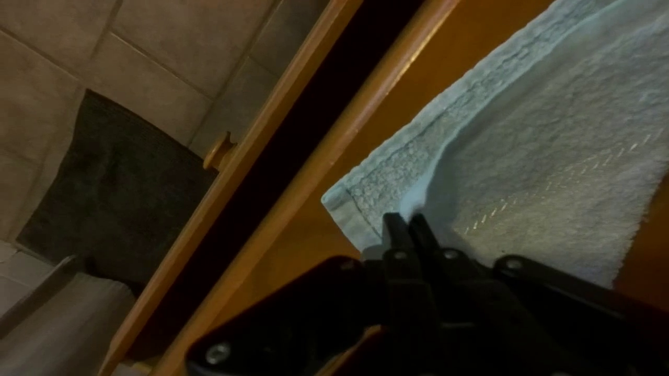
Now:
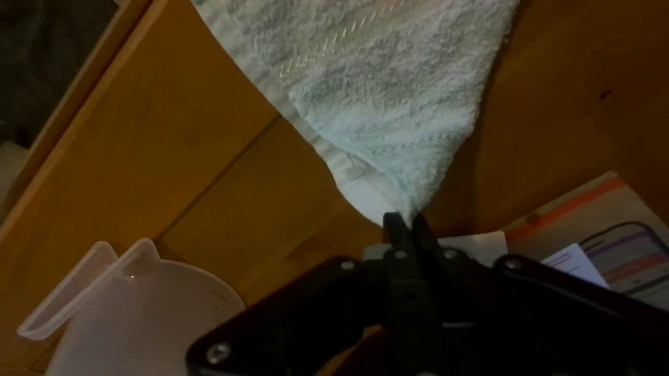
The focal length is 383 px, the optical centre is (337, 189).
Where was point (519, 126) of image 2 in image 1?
[644, 280]
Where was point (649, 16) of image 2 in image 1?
out of view
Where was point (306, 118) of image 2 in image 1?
hidden
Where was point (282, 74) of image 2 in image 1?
hidden
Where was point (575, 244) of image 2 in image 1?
out of view
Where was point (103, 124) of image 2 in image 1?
hidden
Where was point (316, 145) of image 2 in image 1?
hidden
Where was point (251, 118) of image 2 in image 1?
hidden
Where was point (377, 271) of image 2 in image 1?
on the gripper
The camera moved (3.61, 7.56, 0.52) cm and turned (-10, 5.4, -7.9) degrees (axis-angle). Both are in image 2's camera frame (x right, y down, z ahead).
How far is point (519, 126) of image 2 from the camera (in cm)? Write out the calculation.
In image 1: (644, 280)
Lens distortion: small
Corrected for the turn = (644, 280) rotated by (10, -5.4, 7.9) degrees = (571, 243)
Disparity in y = 243 - 126 = 117 px
Pixels from centre = 243 - 189 = 54 px
Depth = (focal length * move down - pixels from centre * move ahead) / disparity = (383 * 7.56 - 54 * 0.52) / 117 = (2895.48 - 28.08) / 117 = 2867.4 / 117 = 24.5 cm
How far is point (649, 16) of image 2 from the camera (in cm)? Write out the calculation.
In image 1: out of view, so can't triangulate
Depth ≈ 21.1 cm
